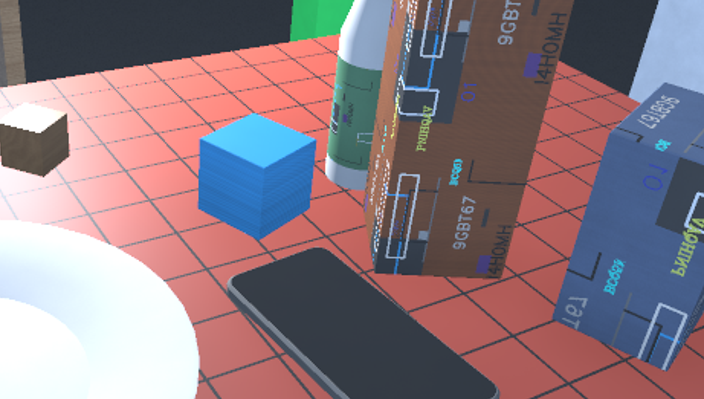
> Which is closer to where the photo was taken from, the box at (665, 220) or the block at (34, 139)?
the box
> Checking: how far is the phone at (364, 349) from my camera right now in inches?
17.4 inches
> Depth estimate for the point at (371, 103), please. (Unit: inches)
21.9 inches
